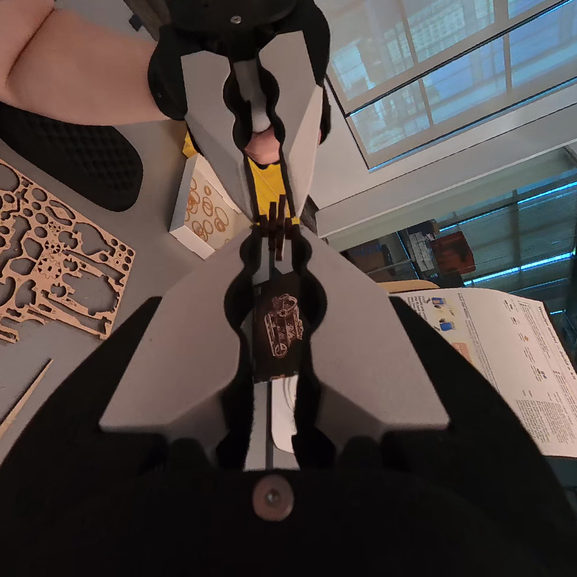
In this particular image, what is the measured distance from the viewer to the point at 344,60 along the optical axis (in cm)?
275.0

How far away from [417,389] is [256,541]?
0.04m

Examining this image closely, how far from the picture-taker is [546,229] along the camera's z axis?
14.949 ft

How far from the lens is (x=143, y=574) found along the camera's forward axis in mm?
46

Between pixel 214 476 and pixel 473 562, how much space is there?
3.6 cm

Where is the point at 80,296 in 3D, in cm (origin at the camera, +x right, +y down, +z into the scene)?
(-22.9, 0.7, 37.4)

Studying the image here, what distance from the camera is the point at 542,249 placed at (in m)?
4.93

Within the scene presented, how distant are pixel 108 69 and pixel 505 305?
2.364 feet

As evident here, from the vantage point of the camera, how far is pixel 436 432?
6.6 cm

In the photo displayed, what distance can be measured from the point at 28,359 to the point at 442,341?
14.27 inches

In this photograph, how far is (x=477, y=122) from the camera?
3.25 meters

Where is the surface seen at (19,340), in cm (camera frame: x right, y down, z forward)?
(-24.5, 4.6, 31.2)

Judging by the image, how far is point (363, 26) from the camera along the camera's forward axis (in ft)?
8.36

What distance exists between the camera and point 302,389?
0.08 metres

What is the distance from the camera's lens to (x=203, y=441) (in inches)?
2.90

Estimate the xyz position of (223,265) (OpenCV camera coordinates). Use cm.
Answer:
(-2.0, -0.8, 10.7)

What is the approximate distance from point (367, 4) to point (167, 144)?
2.76m

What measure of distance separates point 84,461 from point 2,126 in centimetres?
41.9
